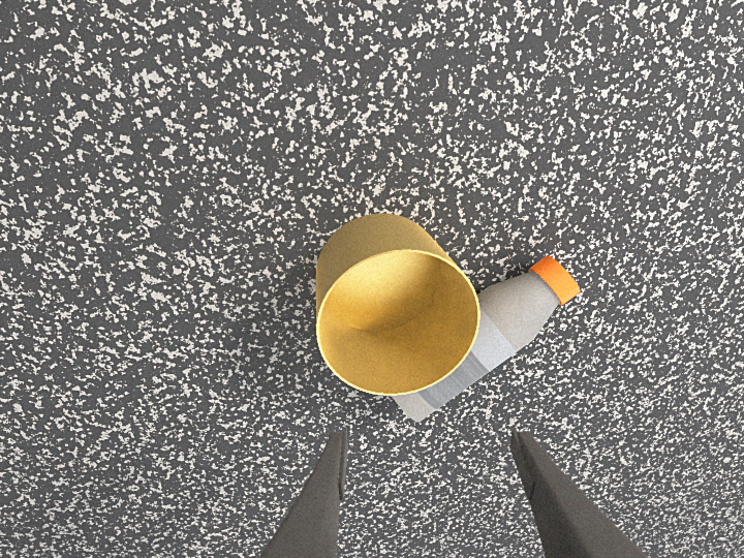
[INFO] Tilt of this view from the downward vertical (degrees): 24
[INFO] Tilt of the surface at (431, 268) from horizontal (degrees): 0
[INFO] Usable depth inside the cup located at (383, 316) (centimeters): 7
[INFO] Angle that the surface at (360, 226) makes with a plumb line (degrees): 1
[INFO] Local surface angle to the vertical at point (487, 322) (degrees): 43
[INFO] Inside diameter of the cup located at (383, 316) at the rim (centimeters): 8
